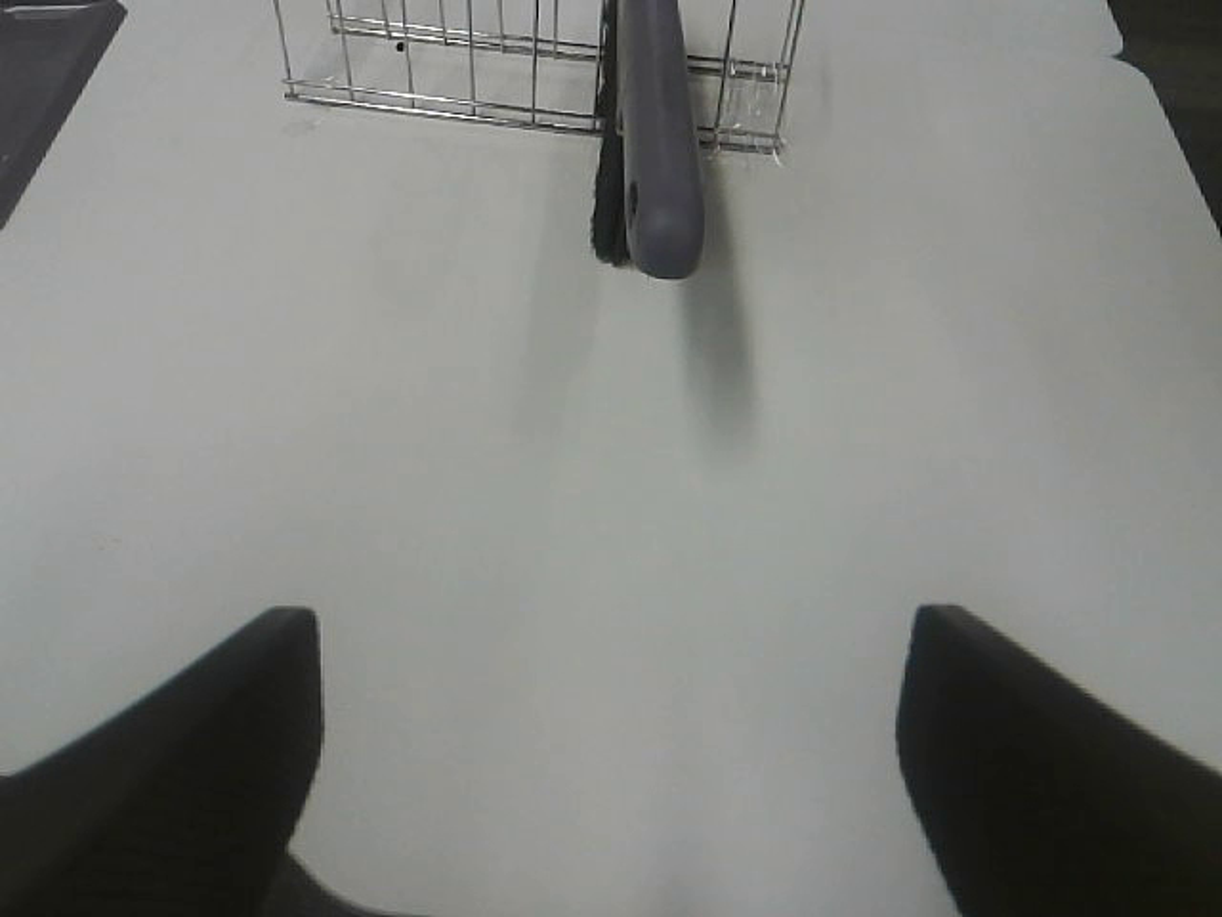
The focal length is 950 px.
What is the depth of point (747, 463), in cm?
42.2
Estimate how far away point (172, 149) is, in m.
0.531
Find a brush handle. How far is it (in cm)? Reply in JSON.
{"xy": [663, 195], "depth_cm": 31.6}
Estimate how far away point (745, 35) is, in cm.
64.6
